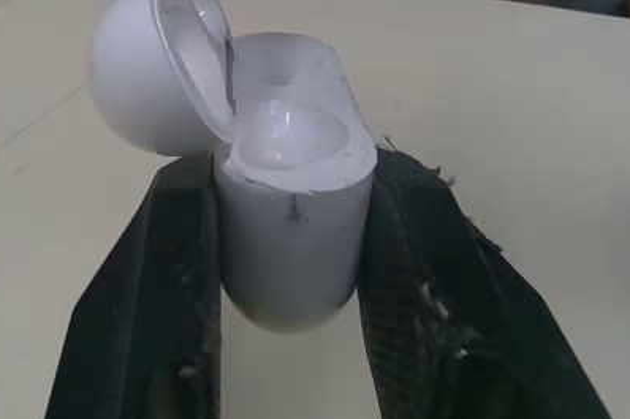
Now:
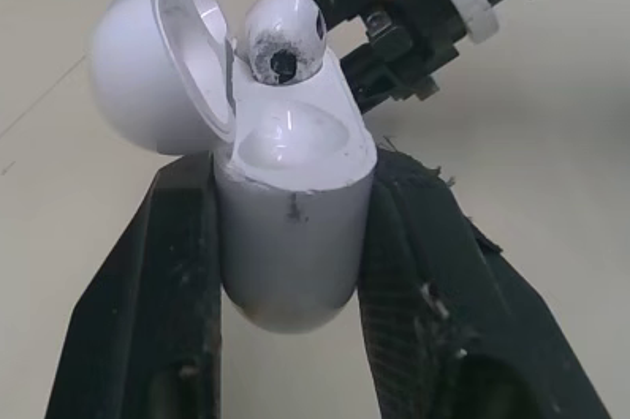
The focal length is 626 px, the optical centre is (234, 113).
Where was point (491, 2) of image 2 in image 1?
moved
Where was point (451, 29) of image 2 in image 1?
moved
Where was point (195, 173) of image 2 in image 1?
on the gripper
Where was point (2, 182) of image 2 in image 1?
[15, 177]
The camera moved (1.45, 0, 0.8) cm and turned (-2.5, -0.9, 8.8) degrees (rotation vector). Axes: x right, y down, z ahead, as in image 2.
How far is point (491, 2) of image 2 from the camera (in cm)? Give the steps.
Match in image 1: it moved, so can't triangulate
Depth ~ 22.1 cm
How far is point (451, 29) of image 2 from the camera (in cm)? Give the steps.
Match in image 1: it moved, so can't triangulate
Depth ~ 22.2 cm
